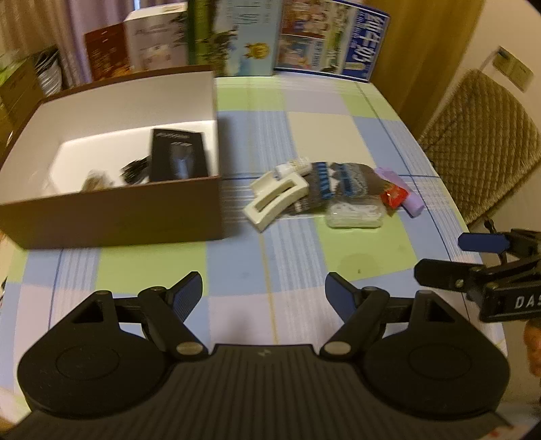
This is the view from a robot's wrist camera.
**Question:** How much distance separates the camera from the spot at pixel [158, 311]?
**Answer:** Approx. 0.080 metres.

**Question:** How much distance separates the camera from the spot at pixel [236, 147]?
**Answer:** Approx. 0.401 metres.

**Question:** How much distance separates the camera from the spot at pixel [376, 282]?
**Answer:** Approx. 0.292 metres.

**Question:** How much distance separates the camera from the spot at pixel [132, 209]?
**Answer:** Approx. 0.224 metres.

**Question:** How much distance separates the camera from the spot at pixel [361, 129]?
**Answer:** Approx. 0.468 metres.

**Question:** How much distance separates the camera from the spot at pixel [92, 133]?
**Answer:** Approx. 0.381 metres.

